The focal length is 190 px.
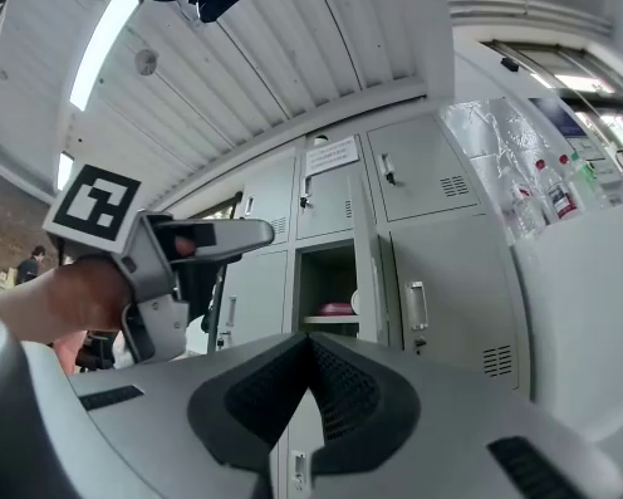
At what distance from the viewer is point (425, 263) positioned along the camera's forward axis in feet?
1.375

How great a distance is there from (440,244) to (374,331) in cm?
33.7

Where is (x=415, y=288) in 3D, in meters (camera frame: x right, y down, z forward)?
(0.243, 0.094, 0.411)

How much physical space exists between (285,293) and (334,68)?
168.7 centimetres

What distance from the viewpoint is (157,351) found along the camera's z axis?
0.112 metres

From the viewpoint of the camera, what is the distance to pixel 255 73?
114.2 centimetres

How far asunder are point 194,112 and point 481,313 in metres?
2.308

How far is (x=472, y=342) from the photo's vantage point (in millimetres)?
312

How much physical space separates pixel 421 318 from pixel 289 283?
0.370m

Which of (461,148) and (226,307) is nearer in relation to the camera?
(461,148)

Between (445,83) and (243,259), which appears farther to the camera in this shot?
(445,83)

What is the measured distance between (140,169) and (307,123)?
2228mm

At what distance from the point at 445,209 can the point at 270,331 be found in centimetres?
59.9

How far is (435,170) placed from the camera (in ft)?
1.574

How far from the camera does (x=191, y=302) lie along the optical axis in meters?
0.155

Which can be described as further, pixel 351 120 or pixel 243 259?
pixel 351 120

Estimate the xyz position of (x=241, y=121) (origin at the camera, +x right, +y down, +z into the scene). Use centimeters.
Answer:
(-68.1, -123.6, 154.9)

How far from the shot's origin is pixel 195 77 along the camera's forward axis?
107.7 cm

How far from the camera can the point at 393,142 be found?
57.8cm

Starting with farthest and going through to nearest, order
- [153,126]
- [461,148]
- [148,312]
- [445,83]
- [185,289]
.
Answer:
[153,126] > [445,83] > [461,148] > [185,289] > [148,312]

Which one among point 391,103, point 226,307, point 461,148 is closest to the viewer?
point 461,148

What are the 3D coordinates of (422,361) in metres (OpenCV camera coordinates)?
(0.048, 0.050, 0.070)

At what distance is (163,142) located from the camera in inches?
62.37
